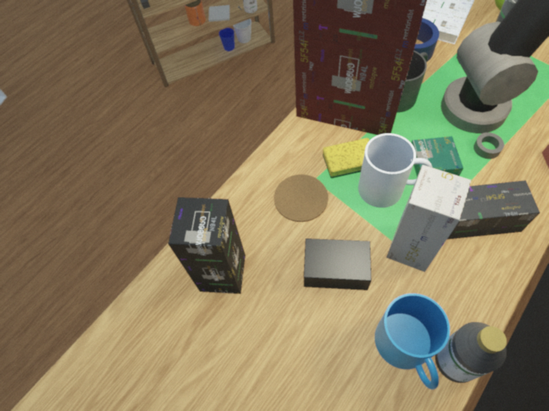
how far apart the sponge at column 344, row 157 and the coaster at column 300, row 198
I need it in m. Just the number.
0.114
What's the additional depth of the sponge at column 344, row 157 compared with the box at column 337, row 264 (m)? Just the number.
0.128
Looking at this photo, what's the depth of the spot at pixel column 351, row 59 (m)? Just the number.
0.735
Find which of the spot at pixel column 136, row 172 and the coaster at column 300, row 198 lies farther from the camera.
spot at pixel column 136, row 172
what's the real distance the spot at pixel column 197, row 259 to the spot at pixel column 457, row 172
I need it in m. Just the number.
0.503
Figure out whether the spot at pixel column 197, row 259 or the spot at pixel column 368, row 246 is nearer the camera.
spot at pixel column 197, row 259
